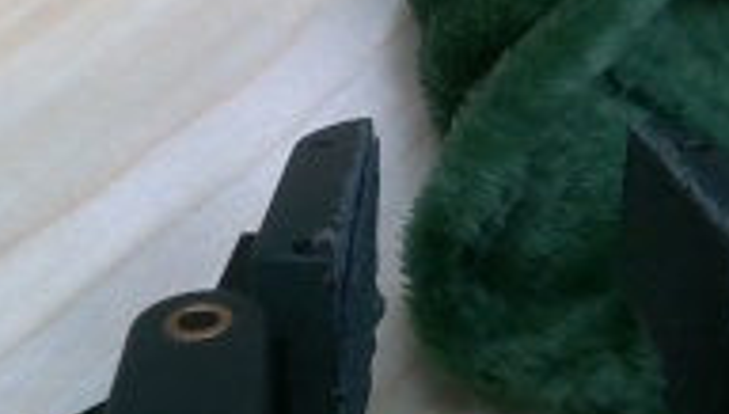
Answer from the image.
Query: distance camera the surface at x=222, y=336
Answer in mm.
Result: 71mm from the camera.
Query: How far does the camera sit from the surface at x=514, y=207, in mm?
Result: I'd estimate 138mm.
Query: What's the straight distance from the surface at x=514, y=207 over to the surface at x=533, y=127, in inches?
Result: Approximately 0.6in.
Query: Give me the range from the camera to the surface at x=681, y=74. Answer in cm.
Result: The depth is 15.3cm.
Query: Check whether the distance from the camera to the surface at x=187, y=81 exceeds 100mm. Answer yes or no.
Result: Yes.
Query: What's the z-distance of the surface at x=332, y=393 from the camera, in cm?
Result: 7.9cm from the camera.
